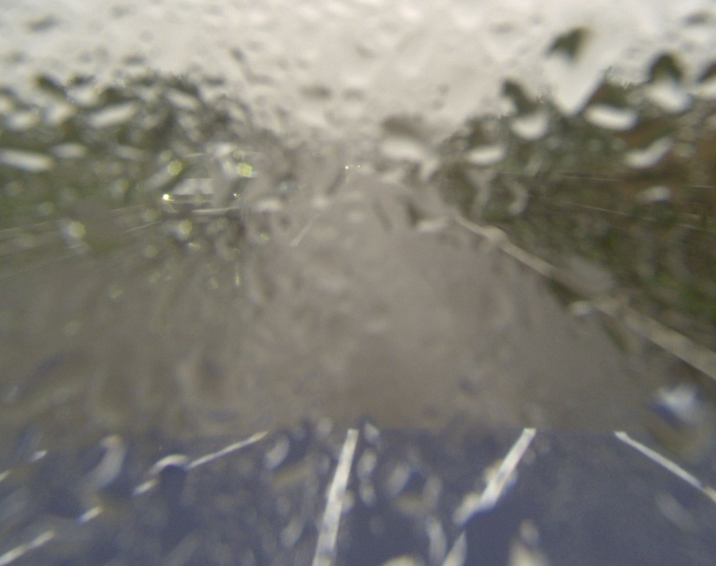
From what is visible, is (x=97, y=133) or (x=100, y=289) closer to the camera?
(x=100, y=289)

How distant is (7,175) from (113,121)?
19756 millimetres

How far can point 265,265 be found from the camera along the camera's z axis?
8632 mm

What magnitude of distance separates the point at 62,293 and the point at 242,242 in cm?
468

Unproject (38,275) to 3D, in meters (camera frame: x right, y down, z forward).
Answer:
(-5.21, -0.17, 8.60)

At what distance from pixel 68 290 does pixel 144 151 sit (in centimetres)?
4515

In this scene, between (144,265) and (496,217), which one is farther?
(496,217)

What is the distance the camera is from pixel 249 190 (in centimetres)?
1214

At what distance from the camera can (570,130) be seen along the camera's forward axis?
242ft

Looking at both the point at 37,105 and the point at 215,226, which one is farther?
the point at 37,105

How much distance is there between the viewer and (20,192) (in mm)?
24982

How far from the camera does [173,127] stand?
53.0 metres

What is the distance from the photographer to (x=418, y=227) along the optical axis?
12.4m

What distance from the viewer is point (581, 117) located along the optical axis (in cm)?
7101

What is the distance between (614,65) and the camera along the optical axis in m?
67.0

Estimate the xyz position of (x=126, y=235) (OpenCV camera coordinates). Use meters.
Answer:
(-5.82, -1.23, 13.05)

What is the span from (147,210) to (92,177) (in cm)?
1494

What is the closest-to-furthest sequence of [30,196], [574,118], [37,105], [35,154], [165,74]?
[30,196] → [35,154] → [37,105] → [165,74] → [574,118]

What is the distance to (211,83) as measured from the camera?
212 ft

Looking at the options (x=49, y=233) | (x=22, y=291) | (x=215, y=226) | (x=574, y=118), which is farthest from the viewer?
(x=574, y=118)

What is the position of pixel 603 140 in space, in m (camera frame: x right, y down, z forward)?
(29.47, -17.09, 60.79)

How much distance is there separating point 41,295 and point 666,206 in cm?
793

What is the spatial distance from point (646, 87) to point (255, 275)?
6597cm
